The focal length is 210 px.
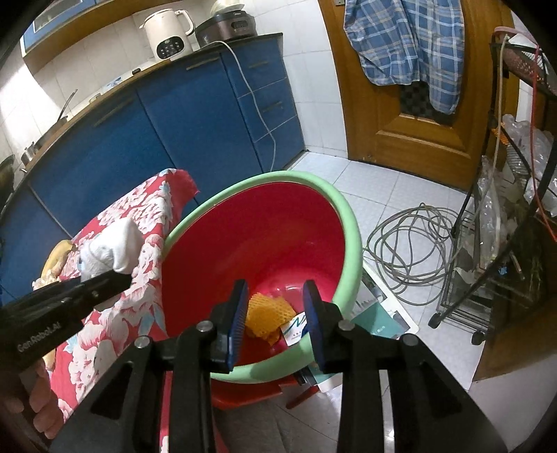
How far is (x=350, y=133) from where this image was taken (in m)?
1.005

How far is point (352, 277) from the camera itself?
0.494ft

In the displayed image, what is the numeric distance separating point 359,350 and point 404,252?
784 mm

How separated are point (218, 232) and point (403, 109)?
948 millimetres

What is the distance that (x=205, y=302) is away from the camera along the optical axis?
31.9 centimetres

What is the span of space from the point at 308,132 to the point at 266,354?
1207 millimetres

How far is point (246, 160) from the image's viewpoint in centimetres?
97.1

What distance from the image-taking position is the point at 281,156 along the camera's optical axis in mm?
1146

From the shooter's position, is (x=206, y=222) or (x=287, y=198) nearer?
(x=287, y=198)

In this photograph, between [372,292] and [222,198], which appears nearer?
[222,198]

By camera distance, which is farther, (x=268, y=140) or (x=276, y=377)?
(x=268, y=140)

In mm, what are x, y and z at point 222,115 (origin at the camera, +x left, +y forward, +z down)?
(227, 777, -479)

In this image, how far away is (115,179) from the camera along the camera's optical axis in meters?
0.545

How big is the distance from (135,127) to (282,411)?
100.0cm

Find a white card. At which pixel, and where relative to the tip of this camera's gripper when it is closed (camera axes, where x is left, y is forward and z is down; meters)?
[294,329], offset (-0.030, 0.226, 0.141)

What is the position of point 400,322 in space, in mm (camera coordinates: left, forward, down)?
(-228, 323, 170)

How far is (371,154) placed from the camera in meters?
1.016

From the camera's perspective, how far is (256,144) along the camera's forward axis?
97.9cm
